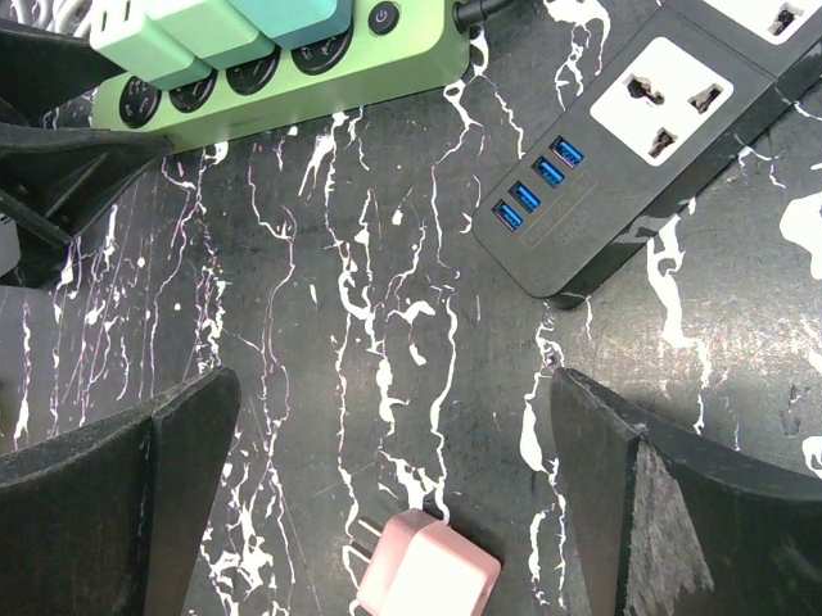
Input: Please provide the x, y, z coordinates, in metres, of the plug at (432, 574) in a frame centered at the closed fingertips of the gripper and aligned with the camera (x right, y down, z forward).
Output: 0.013, 0.083, 0.064
